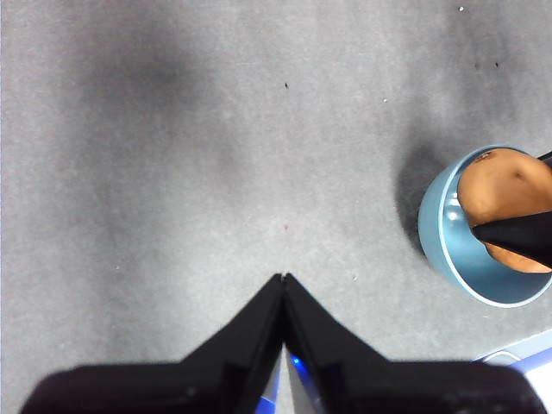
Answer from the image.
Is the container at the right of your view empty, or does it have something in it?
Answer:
It has a brownish-orange object in it.
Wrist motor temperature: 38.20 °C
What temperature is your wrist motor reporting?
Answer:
My wrist motor is reporting 38.20 °C.
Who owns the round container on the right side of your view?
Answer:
Can't tell from a photo.
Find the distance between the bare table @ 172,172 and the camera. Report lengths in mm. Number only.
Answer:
278
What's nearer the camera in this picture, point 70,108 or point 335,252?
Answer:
point 70,108
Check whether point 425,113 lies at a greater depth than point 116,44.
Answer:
Yep.
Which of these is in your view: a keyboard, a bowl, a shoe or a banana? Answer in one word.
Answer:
Bowl
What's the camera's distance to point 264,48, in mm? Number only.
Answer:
307
